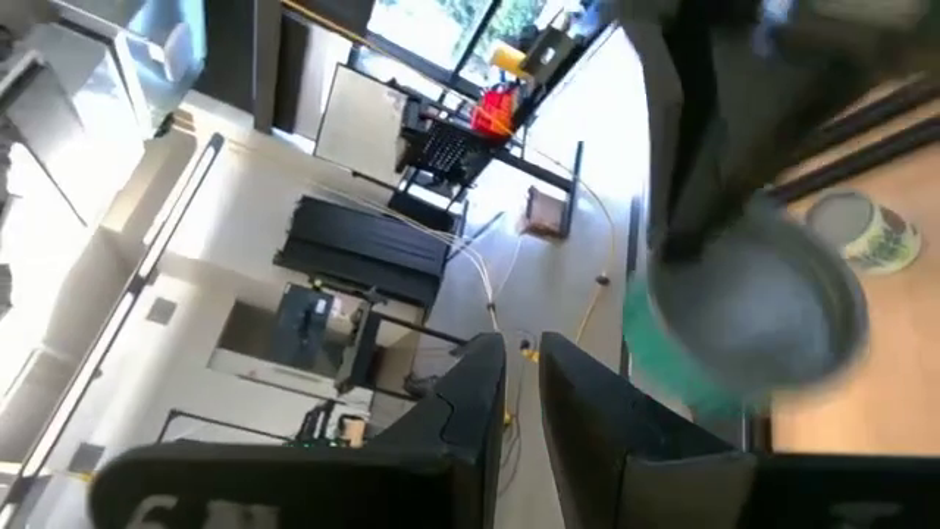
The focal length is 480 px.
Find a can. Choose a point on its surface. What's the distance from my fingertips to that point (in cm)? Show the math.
Where the fingertips would meet: pixel (518, 352), depth ≈ 11.0 cm
Can: pixel (876, 240), depth ≈ 44.9 cm
Ahead = object depth - fingertip depth = 44.9 - 11.0 = 33.9 cm
Right of the fingertips ≈ 37.5 cm
Down from the fingertips ≈ -4.7 cm
Total distance = √(ahead² + right² + down²) = √(33.9² + 37.5² + (-4.7)²) = 50.8 cm
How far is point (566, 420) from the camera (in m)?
0.082
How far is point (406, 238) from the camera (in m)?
4.915
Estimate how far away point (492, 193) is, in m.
4.637
